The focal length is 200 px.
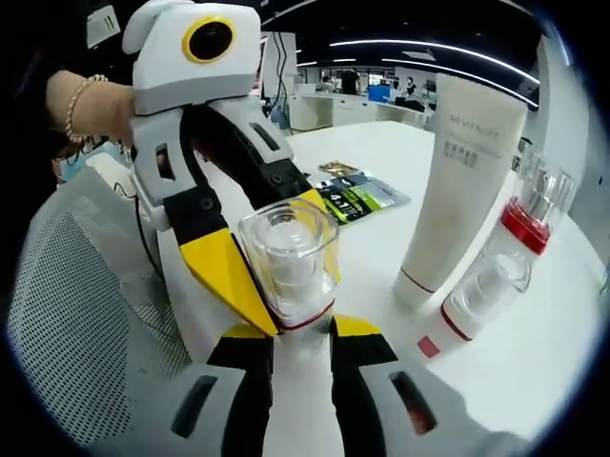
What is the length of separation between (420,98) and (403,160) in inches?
204.88

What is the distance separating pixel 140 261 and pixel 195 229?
0.236 m

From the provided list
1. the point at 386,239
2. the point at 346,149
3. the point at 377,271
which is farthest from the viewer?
the point at 346,149

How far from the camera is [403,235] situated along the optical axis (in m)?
0.240

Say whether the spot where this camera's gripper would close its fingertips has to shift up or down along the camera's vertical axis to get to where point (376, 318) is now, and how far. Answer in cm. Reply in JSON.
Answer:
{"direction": "down", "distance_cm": 2.5}

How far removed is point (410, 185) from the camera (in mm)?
347

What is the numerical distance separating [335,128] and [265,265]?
0.795m

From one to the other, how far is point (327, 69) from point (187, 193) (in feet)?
21.267

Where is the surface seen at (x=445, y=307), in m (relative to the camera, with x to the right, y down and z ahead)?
(0.072, 0.039, 0.077)

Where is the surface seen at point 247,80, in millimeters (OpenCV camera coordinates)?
(-35, -94, 99)

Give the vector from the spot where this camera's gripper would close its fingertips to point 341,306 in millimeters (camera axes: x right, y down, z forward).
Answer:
(25, 15, 46)

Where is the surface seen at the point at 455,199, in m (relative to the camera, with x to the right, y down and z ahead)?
(0.095, -0.019, 0.099)

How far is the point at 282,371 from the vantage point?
129mm

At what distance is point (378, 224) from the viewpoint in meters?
0.261

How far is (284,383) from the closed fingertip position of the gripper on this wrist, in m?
0.068

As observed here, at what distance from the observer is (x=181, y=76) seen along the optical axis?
6.7cm

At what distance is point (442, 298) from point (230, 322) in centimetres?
21.3

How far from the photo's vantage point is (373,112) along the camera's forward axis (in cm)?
217.3

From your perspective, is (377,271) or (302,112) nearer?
(377,271)

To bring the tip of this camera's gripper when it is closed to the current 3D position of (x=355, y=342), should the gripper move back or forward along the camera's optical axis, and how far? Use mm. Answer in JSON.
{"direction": "back", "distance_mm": 49}

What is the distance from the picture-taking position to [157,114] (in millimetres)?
77

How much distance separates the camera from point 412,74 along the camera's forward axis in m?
3.554

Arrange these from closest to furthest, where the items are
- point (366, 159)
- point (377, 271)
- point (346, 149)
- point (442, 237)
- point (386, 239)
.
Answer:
point (442, 237) < point (377, 271) < point (386, 239) < point (366, 159) < point (346, 149)

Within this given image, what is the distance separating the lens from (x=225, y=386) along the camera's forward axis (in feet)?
0.152

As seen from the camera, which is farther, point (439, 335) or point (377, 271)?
point (377, 271)

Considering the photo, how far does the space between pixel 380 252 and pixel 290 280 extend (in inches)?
7.20

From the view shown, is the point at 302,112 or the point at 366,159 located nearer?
the point at 366,159
